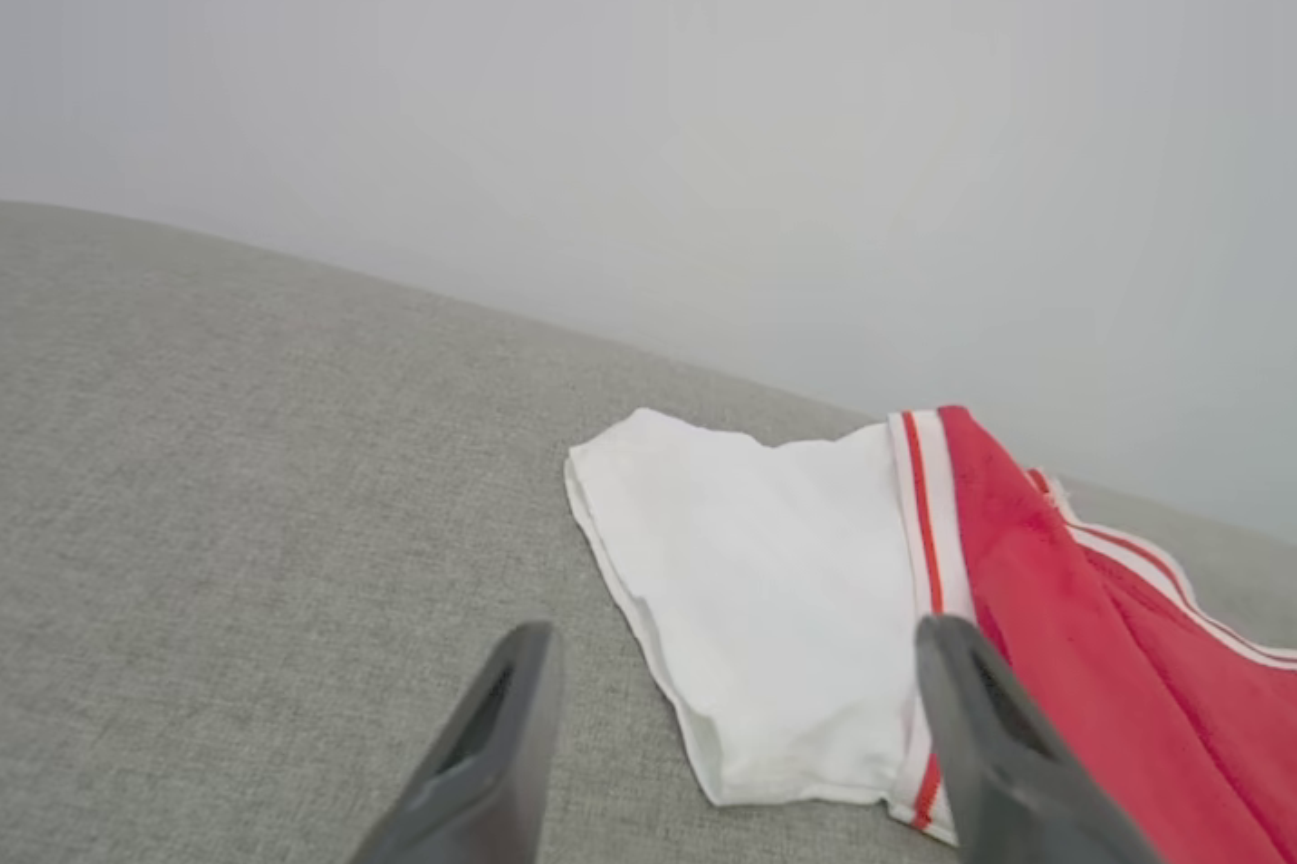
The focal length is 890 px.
Where, left or right, would the grey cushion at [84, 533] be in a left-right mirrored copy of the picture?
Answer: right
Turned upside down by a half turn, would the image show the grey cushion at [84, 533] in its left half?
Answer: no
